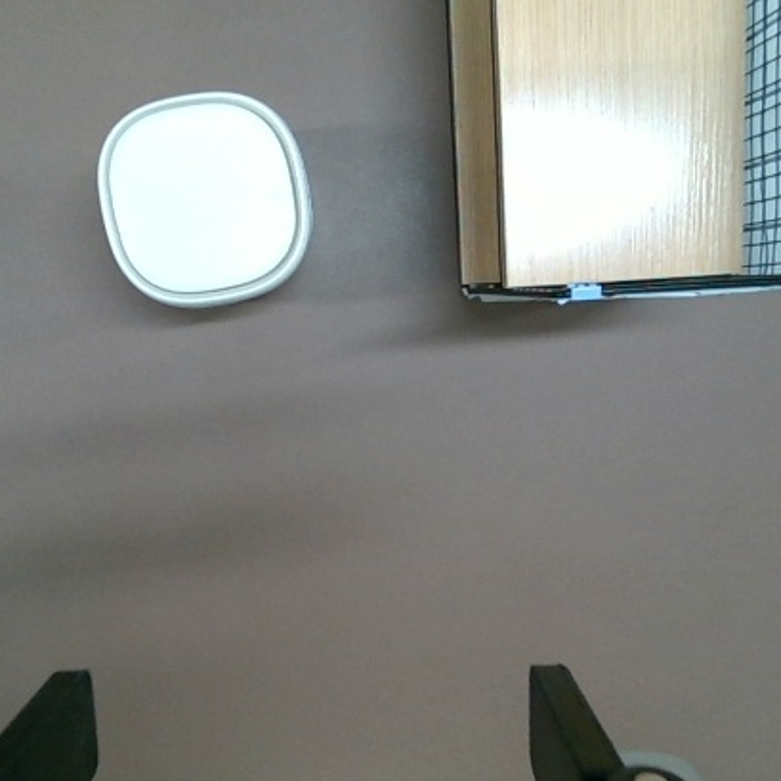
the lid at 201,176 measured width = 13.1 centimetres
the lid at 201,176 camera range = 46.7 centimetres
